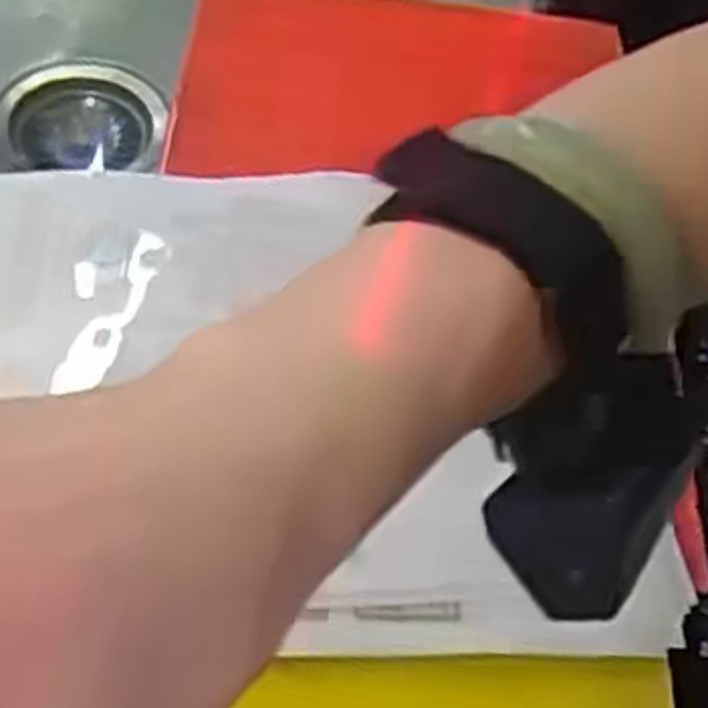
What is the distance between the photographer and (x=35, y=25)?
0.748 metres

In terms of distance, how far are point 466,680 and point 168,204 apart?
0.222 m

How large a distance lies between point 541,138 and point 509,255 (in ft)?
0.119

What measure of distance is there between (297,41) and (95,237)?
0.157m

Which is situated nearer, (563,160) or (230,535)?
(230,535)

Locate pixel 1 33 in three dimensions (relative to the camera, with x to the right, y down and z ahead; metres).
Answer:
(-0.214, -0.195, 0.738)

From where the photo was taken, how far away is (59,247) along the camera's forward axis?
0.487m

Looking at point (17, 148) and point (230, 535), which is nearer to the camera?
point (230, 535)

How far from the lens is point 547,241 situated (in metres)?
0.282

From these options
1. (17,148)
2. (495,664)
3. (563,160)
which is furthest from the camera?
(17,148)

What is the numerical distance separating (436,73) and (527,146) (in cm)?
28.6

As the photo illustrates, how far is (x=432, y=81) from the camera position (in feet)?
1.873

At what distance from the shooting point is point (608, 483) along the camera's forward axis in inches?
11.12

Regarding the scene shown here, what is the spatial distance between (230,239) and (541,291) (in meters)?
0.250

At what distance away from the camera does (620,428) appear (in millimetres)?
283

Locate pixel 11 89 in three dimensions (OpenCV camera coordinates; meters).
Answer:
(-0.195, -0.150, 0.694)

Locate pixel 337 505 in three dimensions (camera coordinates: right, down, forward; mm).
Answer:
(-3, 27, 233)

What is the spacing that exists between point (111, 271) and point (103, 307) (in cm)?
1.6

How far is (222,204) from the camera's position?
515mm

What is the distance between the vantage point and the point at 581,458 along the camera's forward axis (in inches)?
11.13

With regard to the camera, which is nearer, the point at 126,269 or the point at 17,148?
the point at 126,269

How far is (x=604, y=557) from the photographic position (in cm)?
28.4

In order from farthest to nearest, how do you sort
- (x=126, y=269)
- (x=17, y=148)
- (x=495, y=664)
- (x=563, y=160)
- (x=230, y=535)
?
(x=17, y=148)
(x=126, y=269)
(x=495, y=664)
(x=563, y=160)
(x=230, y=535)
